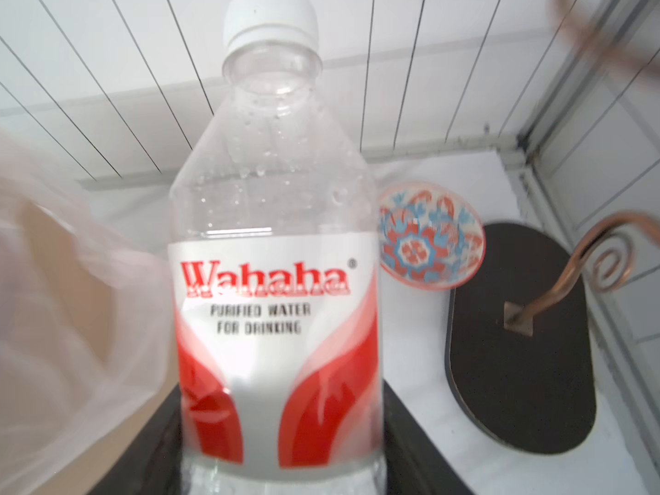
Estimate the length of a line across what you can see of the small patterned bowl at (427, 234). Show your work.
Physical span ≈ 12.3 cm
Edges: (431, 183), (433, 290)
Span in the image = sqrt((433 - 431)^2 + (290 - 183)^2) = 107 px
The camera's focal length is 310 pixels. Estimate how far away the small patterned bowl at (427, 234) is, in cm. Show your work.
Depth = focal length * physical span / span in the image = 310 * 12.3 / 107 = 35.6 cm
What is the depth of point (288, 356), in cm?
6.3
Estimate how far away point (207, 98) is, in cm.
40.9
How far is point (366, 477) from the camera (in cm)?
6.6
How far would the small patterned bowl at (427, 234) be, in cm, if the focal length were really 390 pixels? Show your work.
Depth = focal length * physical span / span in the image = 390 * 12.3 / 107 = 44.8 cm
